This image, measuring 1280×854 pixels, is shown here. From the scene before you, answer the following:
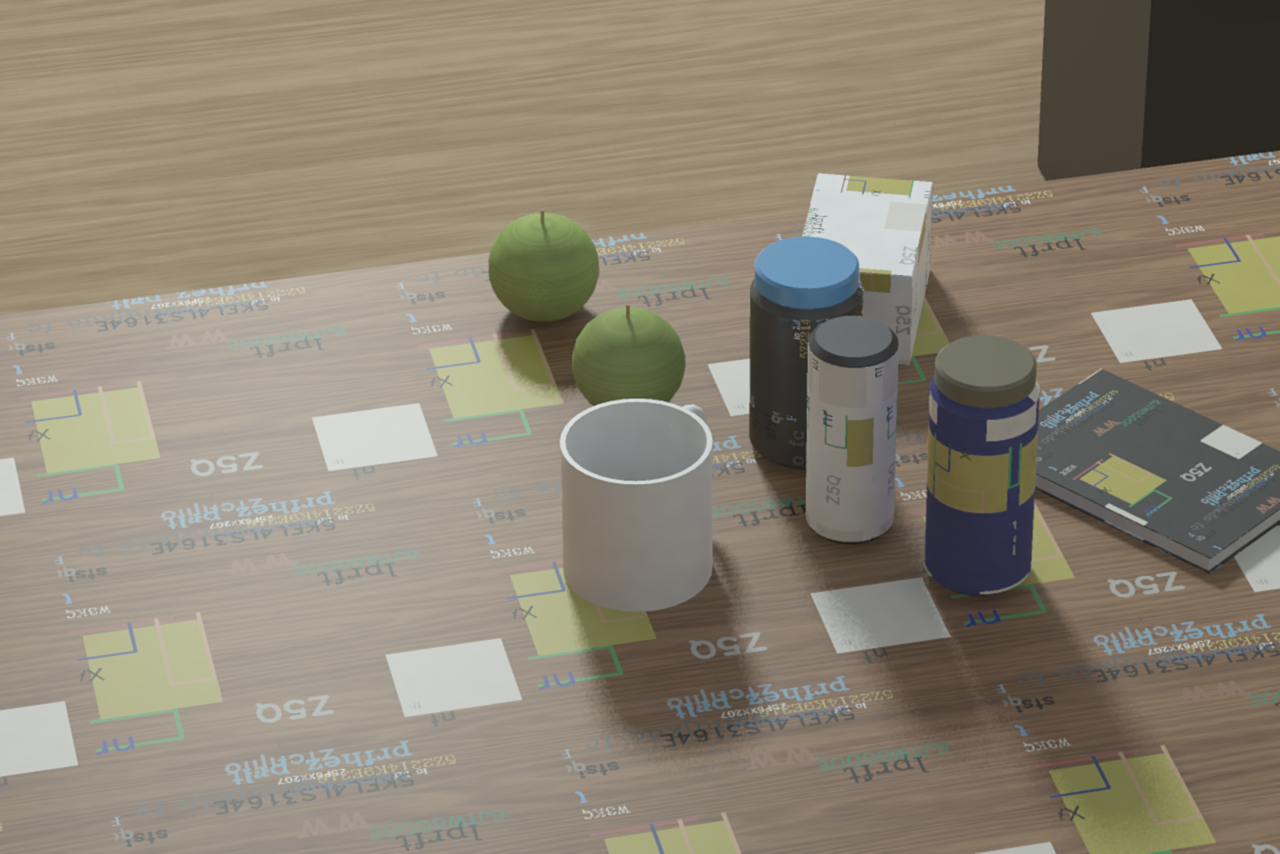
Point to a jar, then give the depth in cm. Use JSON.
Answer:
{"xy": [783, 330], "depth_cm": 272.9}

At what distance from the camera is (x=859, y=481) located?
2692 mm

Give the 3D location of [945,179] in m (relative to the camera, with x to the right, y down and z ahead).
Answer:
(0.303, -0.246, 4.511)

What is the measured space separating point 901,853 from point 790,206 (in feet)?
6.694

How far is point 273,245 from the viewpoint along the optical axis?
4418 mm

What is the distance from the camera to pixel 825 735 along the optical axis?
2568 millimetres

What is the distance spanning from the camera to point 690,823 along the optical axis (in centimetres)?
250.4

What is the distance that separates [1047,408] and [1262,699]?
0.301m

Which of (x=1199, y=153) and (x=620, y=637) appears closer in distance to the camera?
(x=620, y=637)

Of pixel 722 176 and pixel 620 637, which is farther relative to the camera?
pixel 722 176

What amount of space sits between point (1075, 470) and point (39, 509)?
0.630 meters

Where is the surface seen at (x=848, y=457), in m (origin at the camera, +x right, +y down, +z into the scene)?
(0.123, 0.018, 2.683)

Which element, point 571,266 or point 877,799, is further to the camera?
point 571,266

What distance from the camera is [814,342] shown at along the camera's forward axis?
2663 millimetres

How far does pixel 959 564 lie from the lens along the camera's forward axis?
8.730 feet

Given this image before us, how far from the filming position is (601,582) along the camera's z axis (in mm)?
2663

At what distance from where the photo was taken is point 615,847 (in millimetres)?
2487

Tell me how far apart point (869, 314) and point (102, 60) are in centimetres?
201.1
